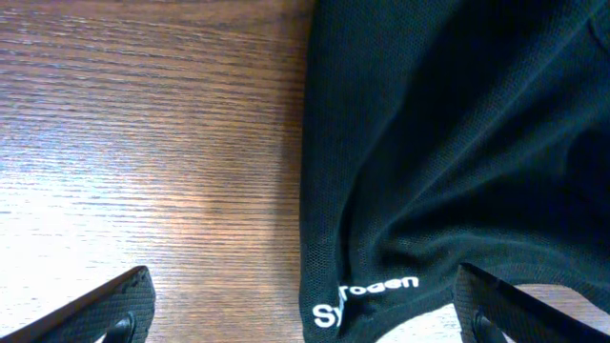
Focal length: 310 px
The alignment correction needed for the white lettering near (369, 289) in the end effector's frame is 26 mm to the right and 22 mm down.
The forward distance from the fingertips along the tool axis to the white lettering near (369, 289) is 18 mm.
